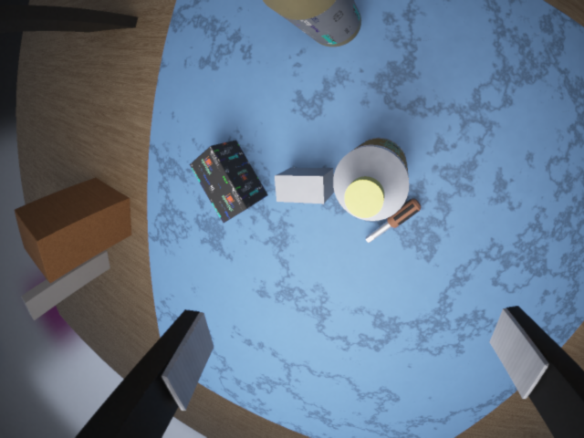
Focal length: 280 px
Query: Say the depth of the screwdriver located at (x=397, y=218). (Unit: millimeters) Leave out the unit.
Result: 328
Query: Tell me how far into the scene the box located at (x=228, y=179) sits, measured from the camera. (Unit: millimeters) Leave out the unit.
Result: 348
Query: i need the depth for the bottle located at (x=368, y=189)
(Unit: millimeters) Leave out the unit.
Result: 199
